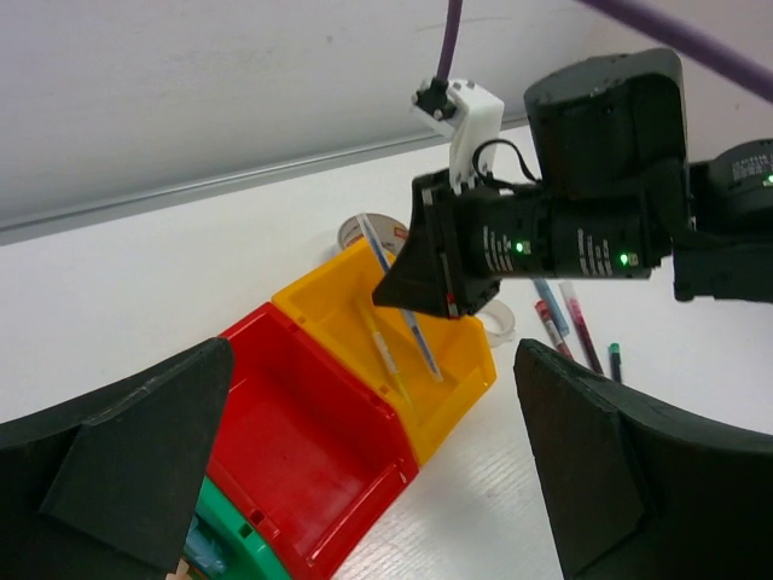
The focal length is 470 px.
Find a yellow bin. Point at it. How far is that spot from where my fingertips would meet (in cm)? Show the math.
Where the fingertips would meet: pixel (371, 347), depth ≈ 14.9 cm
Yellow bin: pixel (323, 302), depth ≈ 45.0 cm
Ahead = object depth − fingertip depth = 45.0 − 14.9 = 30.1 cm
Right of the fingertips ≈ -5.8 cm
Down from the fingertips ≈ -1.0 cm
Straight-line distance = √(ahead² + right² + down²) = √(30.1² + (-5.8)² + (-1.0)²) = 30.7 cm
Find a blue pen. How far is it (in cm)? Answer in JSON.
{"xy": [544, 289], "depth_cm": 56.2}
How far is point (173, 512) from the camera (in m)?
0.111
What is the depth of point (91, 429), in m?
0.081
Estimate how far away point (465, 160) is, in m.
0.304
